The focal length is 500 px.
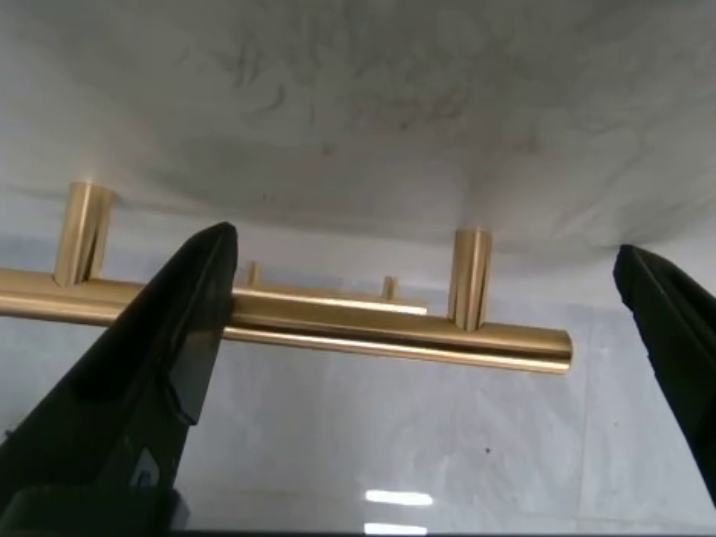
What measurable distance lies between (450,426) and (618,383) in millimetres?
181

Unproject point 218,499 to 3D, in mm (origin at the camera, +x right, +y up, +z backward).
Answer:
(-136, -227, -500)

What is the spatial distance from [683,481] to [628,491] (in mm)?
66

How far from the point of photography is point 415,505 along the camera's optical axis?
51.6 centimetres

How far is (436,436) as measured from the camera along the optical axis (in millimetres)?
499

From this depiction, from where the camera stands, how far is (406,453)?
0.50m

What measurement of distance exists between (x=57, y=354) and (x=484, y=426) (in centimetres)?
42.1

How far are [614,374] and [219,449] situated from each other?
40.1 cm

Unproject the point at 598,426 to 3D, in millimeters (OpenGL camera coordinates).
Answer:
(255, -167, -509)

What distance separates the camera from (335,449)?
1.624 ft

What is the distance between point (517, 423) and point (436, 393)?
92mm

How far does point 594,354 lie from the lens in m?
0.49

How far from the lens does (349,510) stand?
1.680ft

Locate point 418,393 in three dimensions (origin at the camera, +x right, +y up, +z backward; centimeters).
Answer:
(6.0, -12.3, -48.8)

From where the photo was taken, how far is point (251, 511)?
19.99 inches

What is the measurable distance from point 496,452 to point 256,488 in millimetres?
244

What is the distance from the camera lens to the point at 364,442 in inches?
19.50

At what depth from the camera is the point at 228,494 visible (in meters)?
0.50
